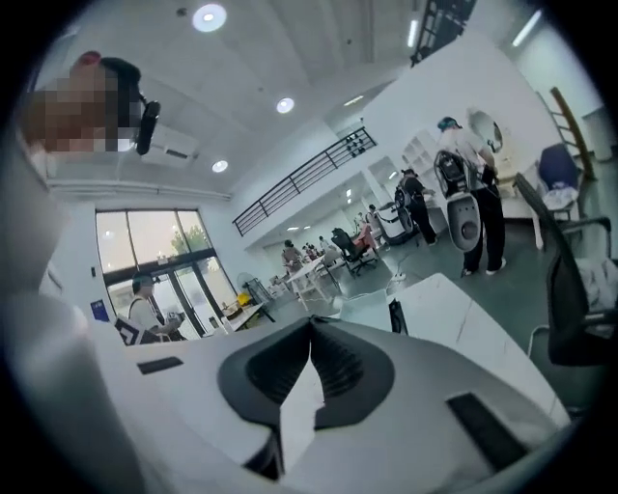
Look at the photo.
Relative to the camera, is the spot at pixel <249, 202> nearer than the spot at pixel <191, 158>? True or false?
false

Relative to the camera, is the spot at pixel <353, 152> nearer than the spot at pixel <269, 178>? True or false?
true

Relative to the camera, is the spot at pixel <361, 216> nearer than the spot at pixel <398, 285>? True or false?
false

The spot at pixel <195, 148> is how far from the camera (centimetres)? Answer in a sentence.
The spot at pixel <195, 148> lies at roughly 311 centimetres from the camera.

So how far is the spot at pixel <249, 202> from the spot at pixel <269, 178> (centimetres)? Answer in a sentence.
The segment joining the spot at pixel <249, 202> and the spot at pixel <269, 178> has a length of 123 centimetres.

Between the spot at pixel <353, 152> and the spot at pixel <361, 216>, what's the distance (centimetres)? Answer in a sentence.
As the crow flies, the spot at pixel <353, 152> to the spot at pixel <361, 216> is 226 centimetres.

